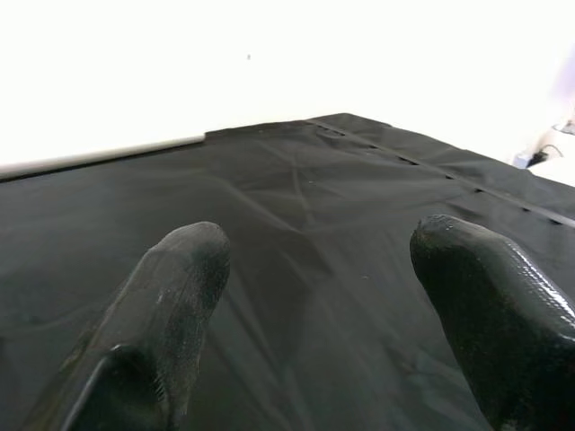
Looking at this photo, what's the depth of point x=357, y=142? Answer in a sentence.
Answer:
The picture puts point x=357, y=142 at a depth of 562mm.
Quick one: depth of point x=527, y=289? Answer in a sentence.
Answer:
In this image, the depth of point x=527, y=289 is roughly 62mm.
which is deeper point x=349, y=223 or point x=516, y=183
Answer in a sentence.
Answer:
Between point x=349, y=223 and point x=516, y=183, the one lying at greater depth is point x=516, y=183.
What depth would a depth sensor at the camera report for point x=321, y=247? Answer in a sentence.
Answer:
The camera is separated from point x=321, y=247 by 290mm.
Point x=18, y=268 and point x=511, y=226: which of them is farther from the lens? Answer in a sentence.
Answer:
Depth comparison of point x=18, y=268 and point x=511, y=226: the farther is point x=511, y=226.
